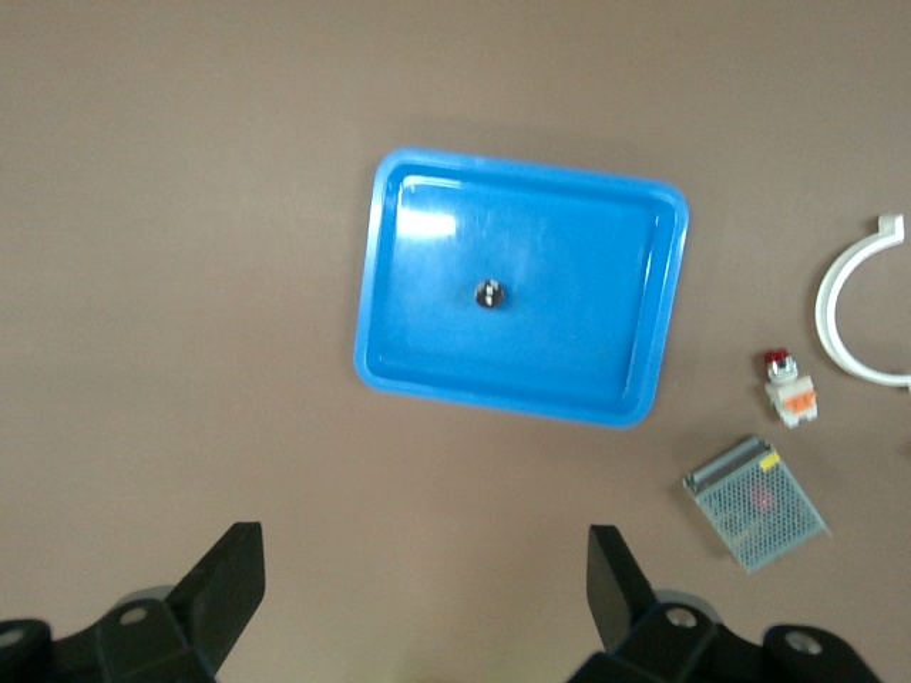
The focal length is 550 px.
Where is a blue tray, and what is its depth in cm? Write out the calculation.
Location: (375, 272)
Opposite edges: (364, 265), (673, 310)
Span in the image = sqrt((673 - 364)**2 + (310 - 265)**2) = 312 px
Real span ~ 33.3 cm
Distance = focal length * real span / span in the image = 550 * 33.3 / 312 = 58.7 cm
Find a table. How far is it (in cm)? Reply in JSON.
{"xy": [423, 592], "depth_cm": 67.9}
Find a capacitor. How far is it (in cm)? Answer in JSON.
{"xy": [488, 295], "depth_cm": 57.5}
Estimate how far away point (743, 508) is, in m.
0.605
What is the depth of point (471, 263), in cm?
61.6
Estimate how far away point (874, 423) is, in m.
0.619
